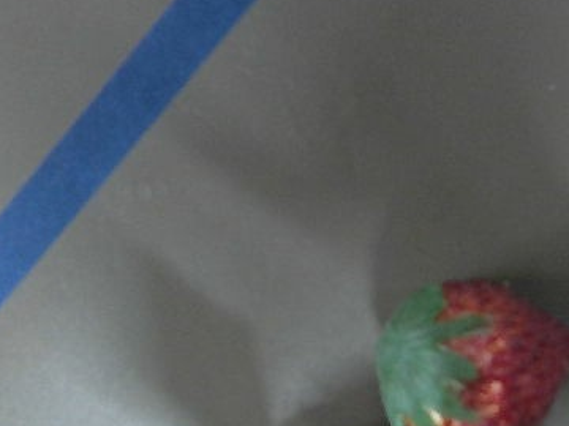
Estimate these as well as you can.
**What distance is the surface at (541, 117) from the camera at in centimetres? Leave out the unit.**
13.3

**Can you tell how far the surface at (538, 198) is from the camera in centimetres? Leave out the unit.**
13.6

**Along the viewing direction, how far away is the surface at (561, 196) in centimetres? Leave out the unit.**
13.6

